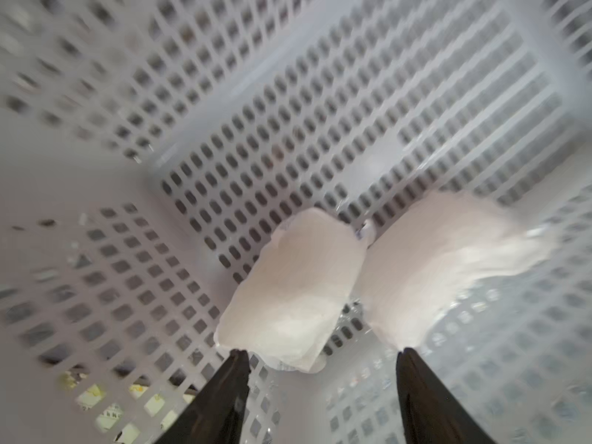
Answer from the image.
Identify whether the ice pack at (293, 284) is left or right of the gripper in the image.
Left
Say the depth of the ice pack at (293, 284). Measure in cm.
14.1 centimetres
